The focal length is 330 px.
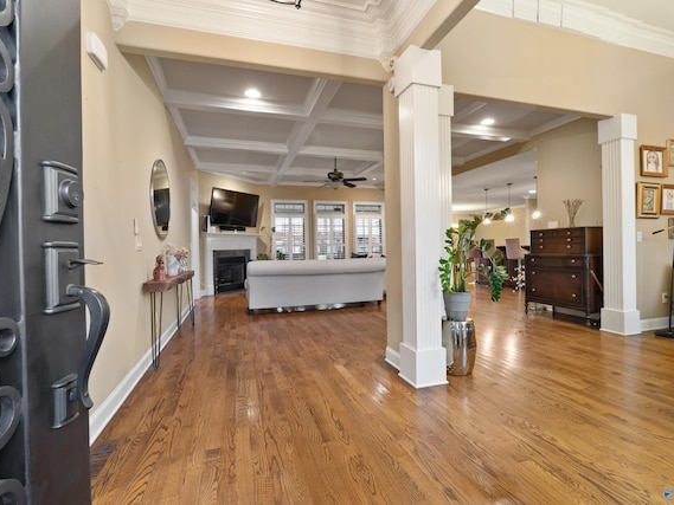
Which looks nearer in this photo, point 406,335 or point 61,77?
point 61,77

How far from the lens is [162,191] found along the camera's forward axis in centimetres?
341

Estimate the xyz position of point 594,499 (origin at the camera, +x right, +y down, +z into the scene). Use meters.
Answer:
(1.00, 0.97, 1.28)

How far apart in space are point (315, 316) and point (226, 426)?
9.75ft

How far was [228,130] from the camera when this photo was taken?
511cm

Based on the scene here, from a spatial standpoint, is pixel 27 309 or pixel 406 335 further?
pixel 406 335

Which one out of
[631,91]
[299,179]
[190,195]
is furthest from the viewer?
[299,179]

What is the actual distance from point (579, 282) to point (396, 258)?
9.44 ft

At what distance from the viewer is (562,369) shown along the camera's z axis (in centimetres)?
261

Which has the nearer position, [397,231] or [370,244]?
[397,231]

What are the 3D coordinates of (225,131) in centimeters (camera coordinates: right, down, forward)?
(-176, -191, 516)

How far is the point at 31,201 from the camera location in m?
0.45

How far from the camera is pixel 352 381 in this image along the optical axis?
242 cm

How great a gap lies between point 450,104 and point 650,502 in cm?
269

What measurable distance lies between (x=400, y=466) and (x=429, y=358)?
96 centimetres

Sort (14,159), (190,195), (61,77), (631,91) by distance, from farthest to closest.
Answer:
1. (190,195)
2. (631,91)
3. (61,77)
4. (14,159)

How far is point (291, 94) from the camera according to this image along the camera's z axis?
154 inches

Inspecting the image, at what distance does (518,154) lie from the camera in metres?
5.53

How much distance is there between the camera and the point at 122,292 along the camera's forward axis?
2192 millimetres

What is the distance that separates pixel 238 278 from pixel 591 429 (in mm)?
7058

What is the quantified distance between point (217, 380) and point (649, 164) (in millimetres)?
5021

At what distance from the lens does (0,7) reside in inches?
16.5

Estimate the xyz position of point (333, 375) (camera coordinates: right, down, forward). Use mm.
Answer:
(-27, 956, 2533)
